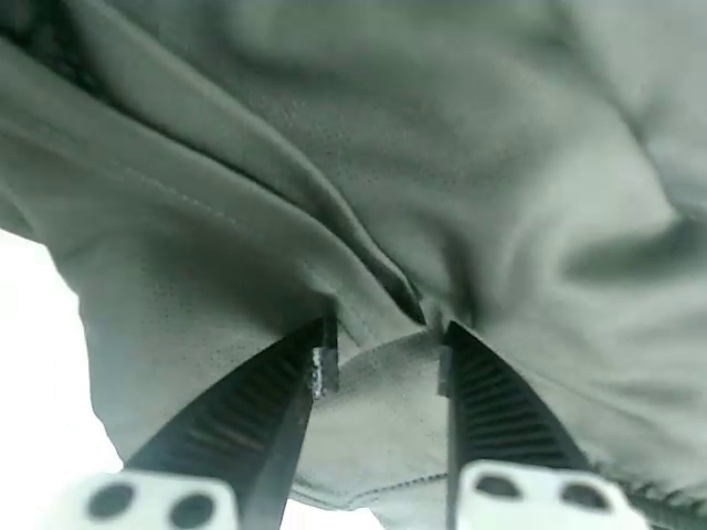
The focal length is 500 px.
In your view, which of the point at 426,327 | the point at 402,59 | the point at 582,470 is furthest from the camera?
the point at 426,327

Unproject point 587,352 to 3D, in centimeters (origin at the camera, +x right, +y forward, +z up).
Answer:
(5.8, 13.0, -2.3)

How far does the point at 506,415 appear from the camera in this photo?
0.308 feet

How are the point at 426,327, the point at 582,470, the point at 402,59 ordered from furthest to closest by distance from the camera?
the point at 426,327, the point at 402,59, the point at 582,470

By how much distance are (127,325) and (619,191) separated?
0.397ft

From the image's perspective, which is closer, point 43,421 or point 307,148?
point 307,148

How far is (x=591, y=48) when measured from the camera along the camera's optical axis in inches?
3.99

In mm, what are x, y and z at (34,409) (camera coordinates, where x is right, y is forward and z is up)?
(-93, 141, -41)

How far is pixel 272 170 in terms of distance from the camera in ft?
0.363

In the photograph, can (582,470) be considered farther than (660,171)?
No

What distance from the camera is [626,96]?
106mm

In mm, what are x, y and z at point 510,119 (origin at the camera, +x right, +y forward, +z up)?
(31, 106, 31)

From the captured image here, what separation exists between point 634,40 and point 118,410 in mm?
150

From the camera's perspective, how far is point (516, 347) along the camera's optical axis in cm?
13.0

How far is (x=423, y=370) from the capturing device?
0.132 metres

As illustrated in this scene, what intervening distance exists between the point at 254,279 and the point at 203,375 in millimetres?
31

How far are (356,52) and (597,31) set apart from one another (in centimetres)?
4.8

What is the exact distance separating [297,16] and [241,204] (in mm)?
41

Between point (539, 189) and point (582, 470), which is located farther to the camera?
point (539, 189)

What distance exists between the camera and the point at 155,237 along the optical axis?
0.117m

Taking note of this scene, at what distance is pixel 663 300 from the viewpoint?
12.2cm

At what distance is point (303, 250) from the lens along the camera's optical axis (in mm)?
117
